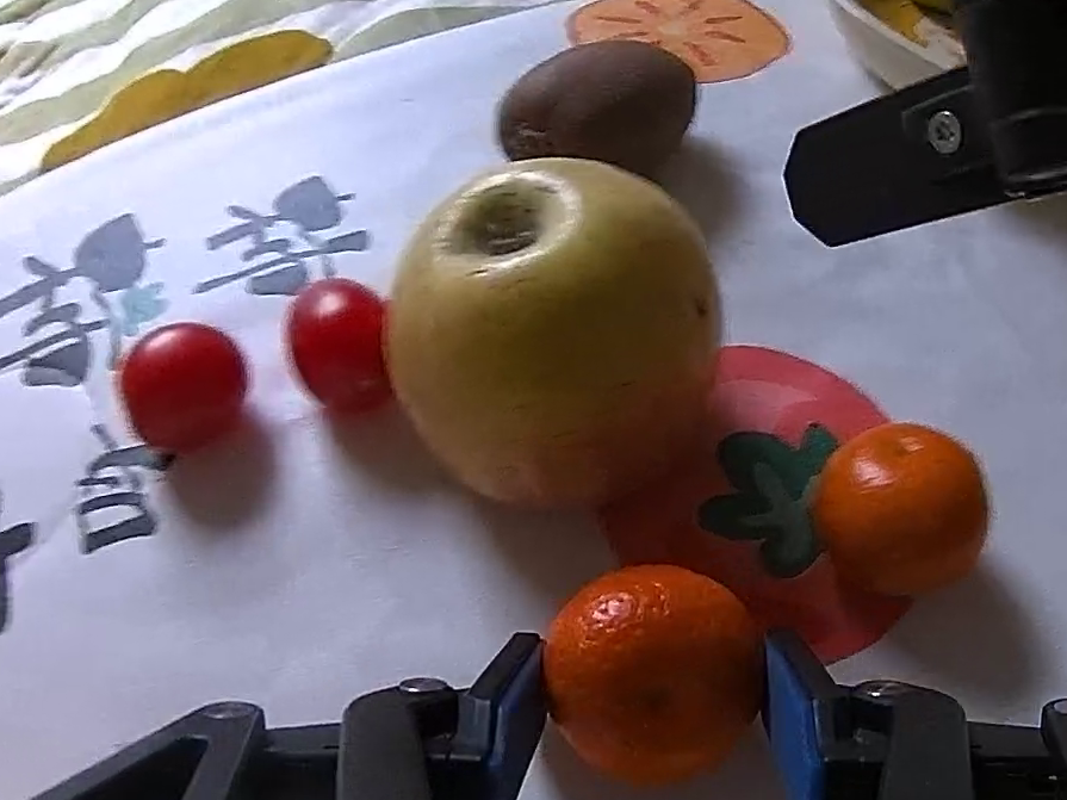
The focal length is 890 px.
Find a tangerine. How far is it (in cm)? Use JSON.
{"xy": [652, 673], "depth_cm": 12.8}
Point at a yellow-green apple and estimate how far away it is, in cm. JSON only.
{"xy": [552, 330], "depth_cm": 15.9}
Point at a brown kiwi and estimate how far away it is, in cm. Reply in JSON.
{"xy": [600, 99], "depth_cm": 23.9}
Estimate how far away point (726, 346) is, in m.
0.23
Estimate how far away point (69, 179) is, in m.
0.26
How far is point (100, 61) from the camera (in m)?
0.65
